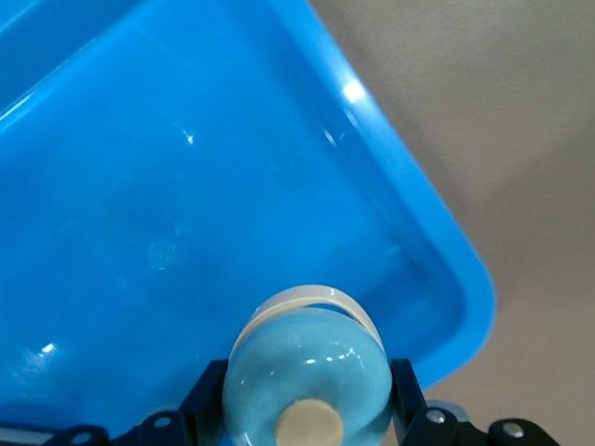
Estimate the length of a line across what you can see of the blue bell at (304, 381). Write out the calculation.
Physical size ≈ 5.2 cm
Edges: (224, 381), (391, 381)
Apparent size = 391 - 224 = 167 px
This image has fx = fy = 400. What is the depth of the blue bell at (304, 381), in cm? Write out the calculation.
Distance = focal length × physical size / apparent size = 400 × 5.2 / 167 = 12.5 cm
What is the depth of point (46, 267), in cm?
22.4
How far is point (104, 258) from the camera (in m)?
0.223
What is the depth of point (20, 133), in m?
0.213
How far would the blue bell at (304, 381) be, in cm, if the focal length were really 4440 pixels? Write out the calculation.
Distance = focal length × physical size / apparent size = 4440 × 5.2 / 167 = 138.3 cm
